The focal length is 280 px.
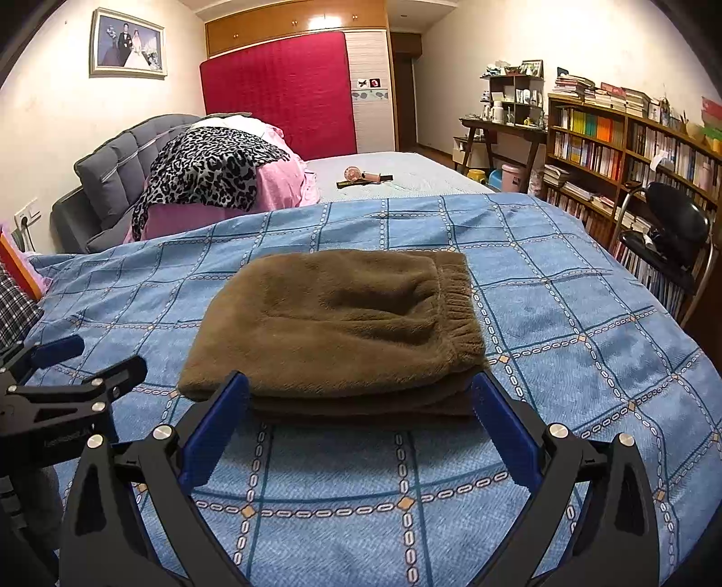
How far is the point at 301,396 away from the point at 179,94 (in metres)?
3.30

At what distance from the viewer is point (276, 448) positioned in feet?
0.74

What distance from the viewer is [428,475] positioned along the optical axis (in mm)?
191

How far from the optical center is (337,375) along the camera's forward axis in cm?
21.3

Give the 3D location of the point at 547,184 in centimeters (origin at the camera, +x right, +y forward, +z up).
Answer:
(165.5, 186.9, 97.7)

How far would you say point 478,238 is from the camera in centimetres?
49.1

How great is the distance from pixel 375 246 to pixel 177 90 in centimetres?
308.1

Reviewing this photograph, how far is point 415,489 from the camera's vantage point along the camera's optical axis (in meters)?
0.18

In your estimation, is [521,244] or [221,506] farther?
[521,244]

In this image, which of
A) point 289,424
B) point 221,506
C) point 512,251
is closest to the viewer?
point 221,506

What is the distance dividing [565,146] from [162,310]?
8.791ft

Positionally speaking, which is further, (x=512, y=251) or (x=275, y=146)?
(x=275, y=146)

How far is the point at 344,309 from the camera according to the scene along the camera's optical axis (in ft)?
0.94

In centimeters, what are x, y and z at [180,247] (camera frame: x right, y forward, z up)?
(-40.8, 53.9, 11.2)

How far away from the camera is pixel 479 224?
20.33 inches

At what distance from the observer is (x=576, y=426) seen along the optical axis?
186 mm

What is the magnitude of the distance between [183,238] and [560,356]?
2.422 ft

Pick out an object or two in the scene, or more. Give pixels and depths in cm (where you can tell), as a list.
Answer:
- grey headboard (113, 172)
- pants (334, 325): 26.6 cm
- black chair (673, 235)
